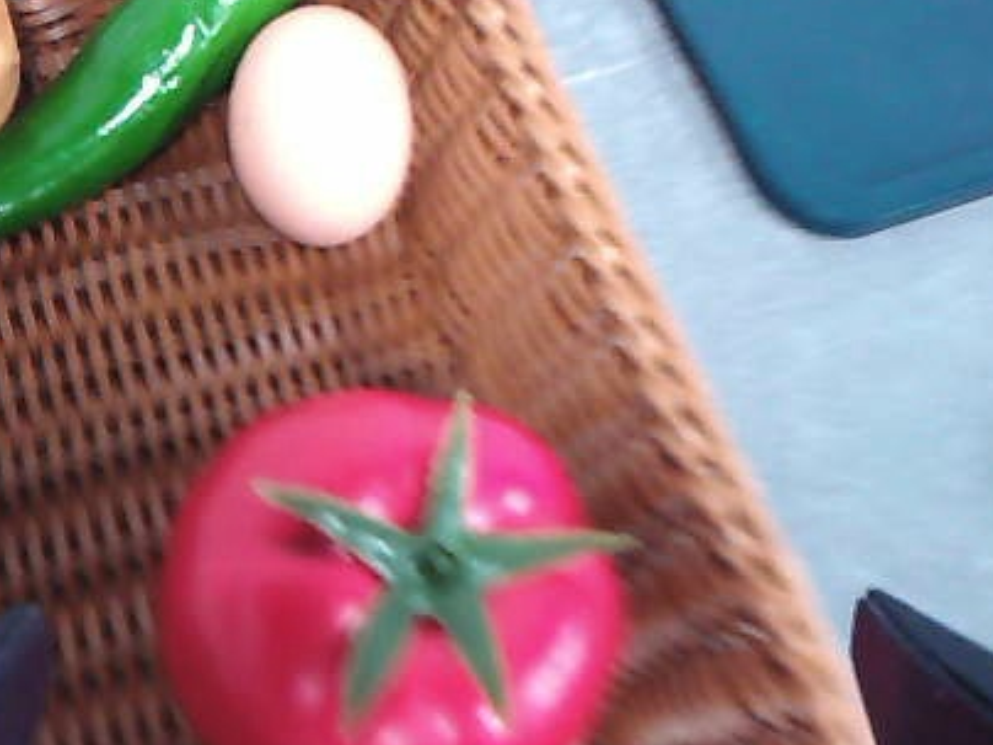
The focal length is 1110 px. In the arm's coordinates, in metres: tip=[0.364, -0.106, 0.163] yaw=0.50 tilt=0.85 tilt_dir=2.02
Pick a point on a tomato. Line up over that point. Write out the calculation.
Tomato: at (384, 677)
Going straight down, the gripper lands at: (443, 727)
Offset right in the image: about -0.010 m
Offset up in the image: about 0.005 m
Image right, in the arm's axes = (cos(yaw), sin(yaw)) = (cos(0.50), sin(0.50)) = (0.878, 0.479)
Image up, in the arm's axes = (-sin(yaw), cos(yaw)) = (-0.479, 0.878)
Move = offset right * image right + offset up * image up = -0.010 * (0.878, 0.479) + 0.005 * (-0.479, 0.878) = (-0.011, 0.000) m
Goal = tip + move = (0.364, -0.106) + (-0.011, 0.000) = (0.353, -0.106) m
Distance to move = sqrt((-0.011)^2 + 0.000^2) = 0.011 m
Lined up before the move (within 0.02 m)? 0.011 < 0.02, so yes
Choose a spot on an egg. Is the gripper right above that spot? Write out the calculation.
Egg: at (320, 94)
Going straight down, the gripper lands at: (443, 727)
Offset right in the image: about -0.028 m
Offset up in the image: about 0.139 m
Image right, in the arm's axes = (cos(yaw), sin(yaw)) = (cos(0.50), sin(0.50)) = (0.878, 0.479)
Image up, in the arm's axes = (-sin(yaw), cos(yaw)) = (-0.479, 0.878)
Move = offset right * image right + offset up * image up = -0.028 * (0.878, 0.479) + 0.139 * (-0.479, 0.878) = (-0.091, 0.109) m
Goal = tip + move = (0.364, -0.106) + (-0.091, 0.109) = (0.273, 0.003) m
Distance to move = sqrt((-0.091)^2 + 0.109^2) = 0.142 m
Lined up (within 0.02 m)? 0.142 >= 0.02, so no
